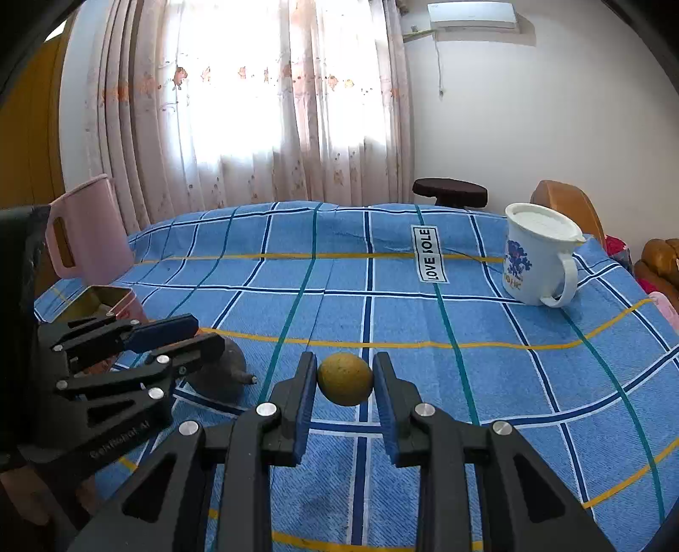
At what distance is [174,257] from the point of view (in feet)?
1.32

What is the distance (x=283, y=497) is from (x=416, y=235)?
0.32 meters

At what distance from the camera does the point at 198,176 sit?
3.146 feet

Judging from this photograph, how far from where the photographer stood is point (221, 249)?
39.3cm

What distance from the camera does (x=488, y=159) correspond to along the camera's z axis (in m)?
1.81

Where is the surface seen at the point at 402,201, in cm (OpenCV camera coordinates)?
(55.3, -83.7, 224.8)

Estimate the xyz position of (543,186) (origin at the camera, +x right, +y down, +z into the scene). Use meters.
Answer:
(1.081, -0.570, 1.002)

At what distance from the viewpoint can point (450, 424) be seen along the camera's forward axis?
6.7 cm

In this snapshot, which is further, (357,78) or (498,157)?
(498,157)

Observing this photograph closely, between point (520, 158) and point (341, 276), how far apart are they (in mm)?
2283

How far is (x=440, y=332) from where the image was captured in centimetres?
22.2

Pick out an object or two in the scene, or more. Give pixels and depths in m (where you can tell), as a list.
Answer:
- small yellow-green fruit (345, 378): 0.111 m
- stool (450, 191): 1.692 m
- white mug (539, 255): 0.211 m
- pink pitcher (85, 225)

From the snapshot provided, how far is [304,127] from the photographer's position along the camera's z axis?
126.1 cm

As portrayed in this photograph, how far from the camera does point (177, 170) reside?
2.897 feet

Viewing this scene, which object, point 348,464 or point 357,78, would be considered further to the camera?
point 357,78

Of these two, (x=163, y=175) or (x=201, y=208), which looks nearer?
(x=163, y=175)

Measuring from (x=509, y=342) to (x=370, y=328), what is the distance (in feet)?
0.44

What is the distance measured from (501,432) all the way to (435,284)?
9.80 inches
